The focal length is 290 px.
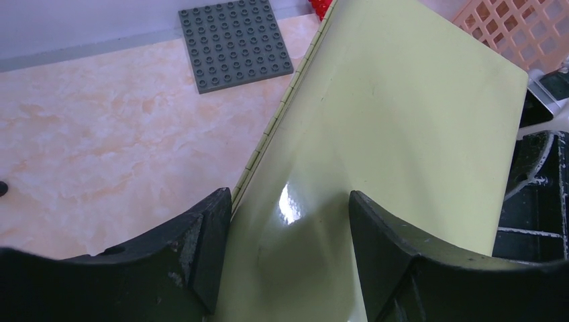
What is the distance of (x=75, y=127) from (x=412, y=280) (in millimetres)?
405

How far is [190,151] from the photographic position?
1.150 feet

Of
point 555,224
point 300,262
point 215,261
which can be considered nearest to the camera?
point 215,261

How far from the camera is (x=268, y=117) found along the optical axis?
374mm

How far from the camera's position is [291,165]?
0.482ft

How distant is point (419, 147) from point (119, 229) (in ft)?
1.032

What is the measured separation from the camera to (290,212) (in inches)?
5.63

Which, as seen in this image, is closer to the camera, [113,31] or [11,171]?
[11,171]

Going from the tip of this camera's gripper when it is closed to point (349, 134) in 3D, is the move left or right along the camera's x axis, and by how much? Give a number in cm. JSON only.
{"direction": "right", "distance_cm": 3.4}

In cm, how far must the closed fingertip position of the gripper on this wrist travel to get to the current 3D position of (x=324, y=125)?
4.4

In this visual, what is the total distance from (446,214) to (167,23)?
16.49 inches

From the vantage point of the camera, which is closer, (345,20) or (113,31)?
(345,20)

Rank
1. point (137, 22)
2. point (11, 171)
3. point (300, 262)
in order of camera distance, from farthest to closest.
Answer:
point (137, 22), point (11, 171), point (300, 262)

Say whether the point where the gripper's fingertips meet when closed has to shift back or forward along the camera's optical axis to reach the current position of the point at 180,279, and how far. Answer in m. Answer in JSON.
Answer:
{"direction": "back", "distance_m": 0.070}

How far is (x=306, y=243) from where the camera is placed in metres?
0.143

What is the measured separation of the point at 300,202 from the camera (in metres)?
0.146

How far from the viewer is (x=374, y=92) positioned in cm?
17.1

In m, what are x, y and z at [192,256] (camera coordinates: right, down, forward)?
(-0.030, 0.029, 0.089)

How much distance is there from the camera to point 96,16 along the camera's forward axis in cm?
36.7

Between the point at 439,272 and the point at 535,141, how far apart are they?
234mm

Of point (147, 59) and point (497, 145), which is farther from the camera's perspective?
point (147, 59)

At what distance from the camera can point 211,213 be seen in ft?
0.354

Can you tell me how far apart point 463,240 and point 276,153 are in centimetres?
12.4

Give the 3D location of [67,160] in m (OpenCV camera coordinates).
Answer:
(-0.259, 0.000, 0.334)

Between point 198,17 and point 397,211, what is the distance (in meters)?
0.372

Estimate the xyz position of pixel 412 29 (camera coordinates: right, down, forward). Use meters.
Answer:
(0.081, -0.086, 0.189)

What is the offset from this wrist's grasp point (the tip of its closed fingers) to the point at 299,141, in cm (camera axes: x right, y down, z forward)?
(0.5, -3.0, 0.2)
